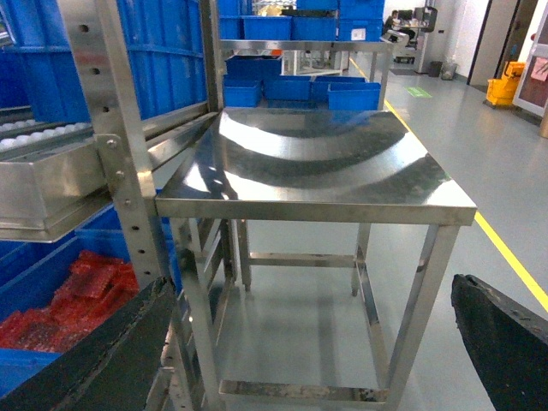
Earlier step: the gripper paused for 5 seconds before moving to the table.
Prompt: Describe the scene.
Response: A shiny metal table stands on a grey floor in what looks like an industrial workspace. Blue plastic containers are stacked behind it and to the left, with red mesh material in one at the lower left. A yellow line runs along the floor on the right.

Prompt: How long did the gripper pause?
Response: 5 seconds

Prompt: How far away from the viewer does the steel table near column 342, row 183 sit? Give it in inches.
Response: 25.3 inches

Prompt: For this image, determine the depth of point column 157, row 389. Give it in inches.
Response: 30.2 inches

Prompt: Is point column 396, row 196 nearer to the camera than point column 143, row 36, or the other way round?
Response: point column 396, row 196

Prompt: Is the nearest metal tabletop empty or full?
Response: Empty

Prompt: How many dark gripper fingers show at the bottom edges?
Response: Two

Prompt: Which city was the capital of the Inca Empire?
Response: Cusco

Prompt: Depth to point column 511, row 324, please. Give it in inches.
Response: 3.1 inches

